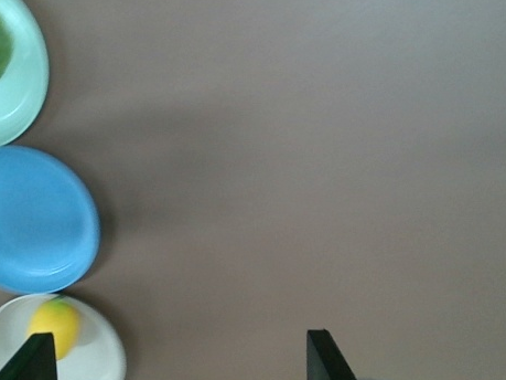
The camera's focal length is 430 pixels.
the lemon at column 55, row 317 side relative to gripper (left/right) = left
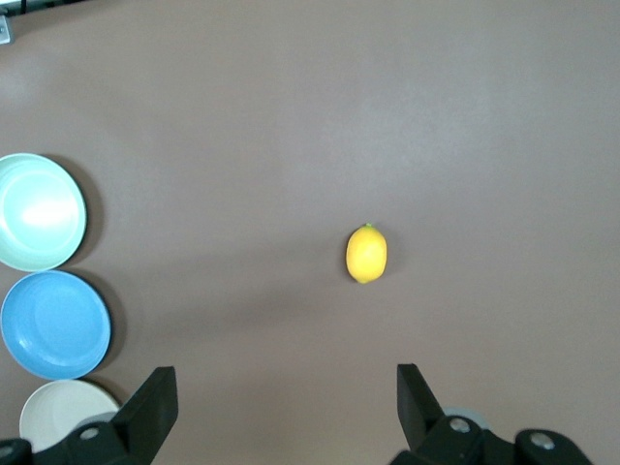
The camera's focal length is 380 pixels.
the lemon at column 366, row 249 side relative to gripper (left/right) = right
